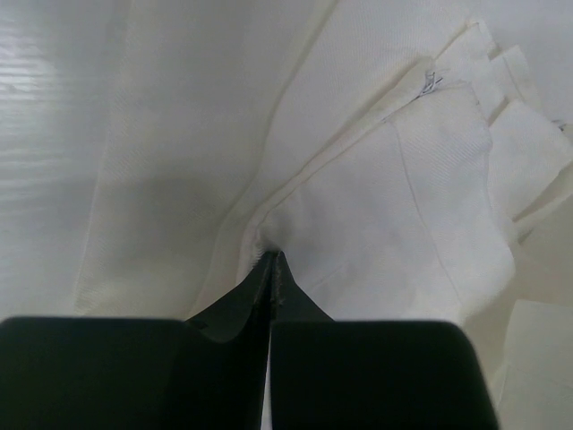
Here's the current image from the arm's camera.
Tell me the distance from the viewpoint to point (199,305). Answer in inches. Estimated at 5.2 inches.
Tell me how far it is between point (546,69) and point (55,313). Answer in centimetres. About 24.7 centimetres.
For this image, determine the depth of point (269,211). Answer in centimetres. The camera is 13.3 centimetres from point (269,211).
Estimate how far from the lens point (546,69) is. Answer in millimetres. Its depth is about 182 millimetres.
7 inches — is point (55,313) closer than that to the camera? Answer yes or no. yes
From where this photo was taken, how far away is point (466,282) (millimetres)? Around 192 millimetres.
